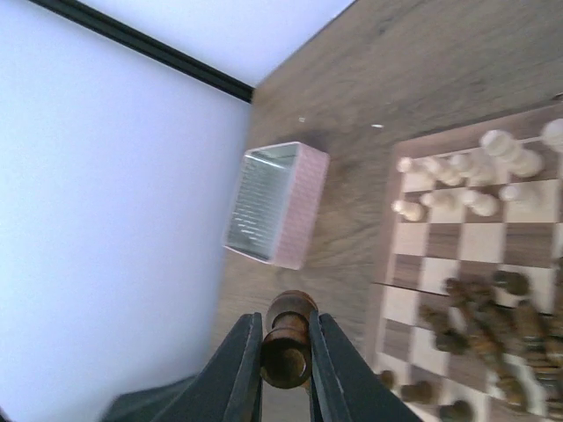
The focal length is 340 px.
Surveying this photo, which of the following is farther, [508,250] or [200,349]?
[200,349]

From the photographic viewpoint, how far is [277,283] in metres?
0.512

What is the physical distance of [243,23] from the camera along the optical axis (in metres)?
0.643

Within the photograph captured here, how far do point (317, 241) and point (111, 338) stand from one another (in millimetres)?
441

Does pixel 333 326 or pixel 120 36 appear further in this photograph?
pixel 120 36

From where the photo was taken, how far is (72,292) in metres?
0.602

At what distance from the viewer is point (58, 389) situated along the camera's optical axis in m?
0.572

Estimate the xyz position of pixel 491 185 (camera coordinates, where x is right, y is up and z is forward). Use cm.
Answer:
(16.1, 2.0, 25.9)

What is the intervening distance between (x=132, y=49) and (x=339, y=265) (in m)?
0.635

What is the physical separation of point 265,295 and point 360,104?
1.025ft

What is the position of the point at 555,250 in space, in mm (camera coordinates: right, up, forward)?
(174, -25, 214)

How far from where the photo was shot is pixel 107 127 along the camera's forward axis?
67.0cm

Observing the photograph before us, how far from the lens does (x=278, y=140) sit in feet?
2.061

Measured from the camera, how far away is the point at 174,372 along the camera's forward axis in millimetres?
677

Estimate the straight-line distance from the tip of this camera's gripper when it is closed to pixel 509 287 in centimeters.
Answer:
18.8

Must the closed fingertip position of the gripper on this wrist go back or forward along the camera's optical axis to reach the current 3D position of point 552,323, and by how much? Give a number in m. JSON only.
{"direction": "forward", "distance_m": 0.101}

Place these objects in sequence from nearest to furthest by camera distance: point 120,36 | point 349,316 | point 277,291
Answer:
point 349,316 < point 277,291 < point 120,36

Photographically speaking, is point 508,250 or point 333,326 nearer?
point 333,326

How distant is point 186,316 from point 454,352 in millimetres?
573

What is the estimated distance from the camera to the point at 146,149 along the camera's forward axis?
2.316 feet

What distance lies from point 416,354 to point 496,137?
0.175 meters

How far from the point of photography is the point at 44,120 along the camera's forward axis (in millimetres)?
612

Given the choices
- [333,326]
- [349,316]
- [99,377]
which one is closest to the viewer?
[333,326]

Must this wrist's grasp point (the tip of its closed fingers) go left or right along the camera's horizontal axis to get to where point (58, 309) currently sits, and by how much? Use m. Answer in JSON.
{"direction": "left", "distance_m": 0.384}

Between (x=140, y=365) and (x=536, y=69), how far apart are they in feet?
2.383

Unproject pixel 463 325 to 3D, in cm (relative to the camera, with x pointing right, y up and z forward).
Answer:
(13.4, -8.4, 24.9)

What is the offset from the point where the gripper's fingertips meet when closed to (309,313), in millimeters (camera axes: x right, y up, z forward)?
(7, 3, 8)
